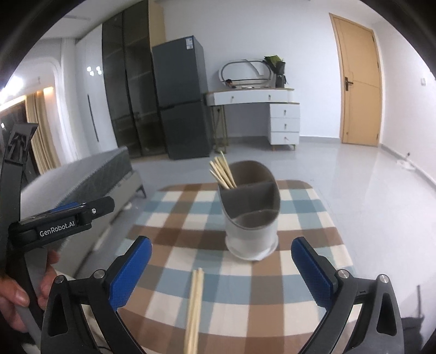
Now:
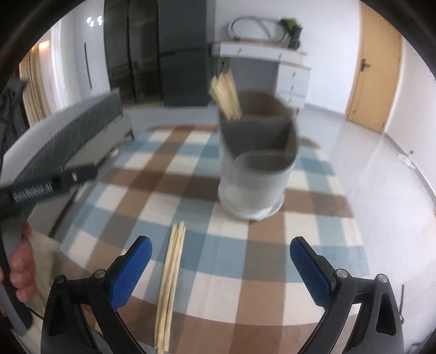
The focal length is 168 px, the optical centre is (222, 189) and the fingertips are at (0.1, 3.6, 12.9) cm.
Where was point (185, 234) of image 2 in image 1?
[203, 277]
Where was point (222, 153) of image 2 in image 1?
[224, 214]
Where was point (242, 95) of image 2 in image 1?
[234, 168]
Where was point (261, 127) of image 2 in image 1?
[251, 192]
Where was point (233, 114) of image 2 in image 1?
[229, 185]
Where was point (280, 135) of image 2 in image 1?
[267, 195]
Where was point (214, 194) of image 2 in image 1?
[222, 244]
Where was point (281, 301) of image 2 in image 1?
[281, 318]
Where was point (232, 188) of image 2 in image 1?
[235, 240]
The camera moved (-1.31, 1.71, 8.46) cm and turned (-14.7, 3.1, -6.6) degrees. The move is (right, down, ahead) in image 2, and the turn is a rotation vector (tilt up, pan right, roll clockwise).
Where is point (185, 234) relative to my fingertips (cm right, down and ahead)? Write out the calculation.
In image 1: (203, 277)
Lens distortion: too large to triangulate
Depth by eye ≈ 24.5 cm
Right of the camera ≈ -5.6 cm
Down from the camera ≈ 6.9 cm
Offset = (right, down, depth) − fingertips = (-5.6, 6.9, 24.5) − (0.1, 3.6, 12.9) = (-5.7, 3.3, 11.6) cm
Between the fingers? no
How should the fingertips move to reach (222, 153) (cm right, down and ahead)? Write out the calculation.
In image 1: (224, 214)
Lens distortion: too large to triangulate
Depth by eye ≈ 20.7 cm
Right of the camera = (x − centre x) × depth ÷ focal length = (222 − 222) × 20.7 ÷ 168 = 0.0 cm
Down from the camera = (y − centre y) × depth ÷ focal length = (153 − 189) × 20.7 ÷ 168 = -4.4 cm
Offset = (right, down, depth) − fingertips = (0.0, -4.4, 20.7) − (0.1, 3.6, 12.9) = (-0.1, -8.0, 7.8) cm
Between the fingers? no
